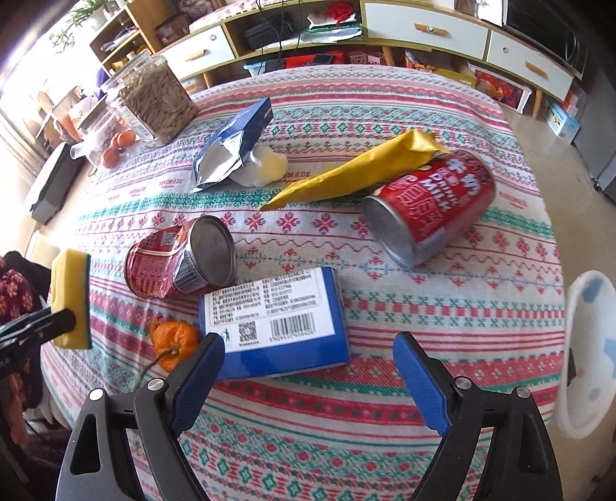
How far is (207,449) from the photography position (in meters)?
0.128

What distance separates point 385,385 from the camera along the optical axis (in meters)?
0.128

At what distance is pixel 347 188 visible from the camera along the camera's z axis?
137mm

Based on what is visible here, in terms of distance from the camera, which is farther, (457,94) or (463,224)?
(457,94)

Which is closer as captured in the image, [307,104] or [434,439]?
[434,439]

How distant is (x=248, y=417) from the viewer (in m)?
0.135

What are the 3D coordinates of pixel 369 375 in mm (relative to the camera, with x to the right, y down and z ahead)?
(36, 63, 132)

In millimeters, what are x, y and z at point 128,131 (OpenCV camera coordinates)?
(-334, -258, 283)

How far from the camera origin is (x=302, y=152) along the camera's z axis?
203mm

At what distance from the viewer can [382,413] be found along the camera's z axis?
0.399ft

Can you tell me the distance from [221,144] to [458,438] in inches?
8.56

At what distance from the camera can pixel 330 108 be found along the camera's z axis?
0.723ft

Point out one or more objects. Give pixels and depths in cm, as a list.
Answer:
- blue box (275, 320): 13.1 cm

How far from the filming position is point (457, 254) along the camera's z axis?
0.145 metres

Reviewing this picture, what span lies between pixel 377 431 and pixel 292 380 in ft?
0.210

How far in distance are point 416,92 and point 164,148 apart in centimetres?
35.0

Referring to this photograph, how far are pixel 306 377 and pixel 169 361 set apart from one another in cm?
8.8

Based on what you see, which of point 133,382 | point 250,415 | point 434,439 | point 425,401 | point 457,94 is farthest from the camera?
point 457,94
